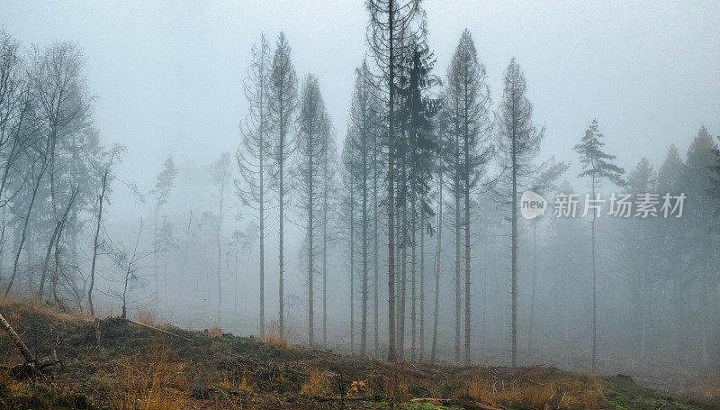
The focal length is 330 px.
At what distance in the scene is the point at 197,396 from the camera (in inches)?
188

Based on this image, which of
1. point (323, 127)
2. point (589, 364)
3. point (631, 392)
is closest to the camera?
point (631, 392)

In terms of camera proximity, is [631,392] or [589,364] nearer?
[631,392]

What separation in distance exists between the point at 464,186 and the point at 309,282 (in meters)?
10.6

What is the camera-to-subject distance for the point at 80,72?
15031 millimetres

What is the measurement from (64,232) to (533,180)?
34.9m

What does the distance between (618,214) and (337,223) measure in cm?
2695

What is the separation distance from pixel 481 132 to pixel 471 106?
4.57 ft

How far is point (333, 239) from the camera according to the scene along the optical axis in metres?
23.8

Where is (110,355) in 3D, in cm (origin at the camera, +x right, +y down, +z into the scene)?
(-544, 328, 715)

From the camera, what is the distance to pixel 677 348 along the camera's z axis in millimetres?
29781

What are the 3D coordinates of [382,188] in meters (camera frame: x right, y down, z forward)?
(1.42, -1.00, 20.22)

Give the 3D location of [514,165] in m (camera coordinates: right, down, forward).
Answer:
(7.83, -2.01, 16.64)

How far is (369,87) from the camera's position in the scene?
17719 millimetres

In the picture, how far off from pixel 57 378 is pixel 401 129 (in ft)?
44.2

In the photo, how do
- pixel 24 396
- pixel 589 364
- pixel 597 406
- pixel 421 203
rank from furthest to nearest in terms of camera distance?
pixel 589 364
pixel 421 203
pixel 597 406
pixel 24 396

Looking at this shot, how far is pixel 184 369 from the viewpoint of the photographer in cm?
630

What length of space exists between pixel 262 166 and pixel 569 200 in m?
27.9

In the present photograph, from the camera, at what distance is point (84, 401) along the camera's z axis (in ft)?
12.0

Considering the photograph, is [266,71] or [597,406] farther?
[266,71]

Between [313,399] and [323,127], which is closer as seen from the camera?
[313,399]

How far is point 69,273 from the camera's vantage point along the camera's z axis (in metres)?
13.4

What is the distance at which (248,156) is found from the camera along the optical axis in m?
18.6
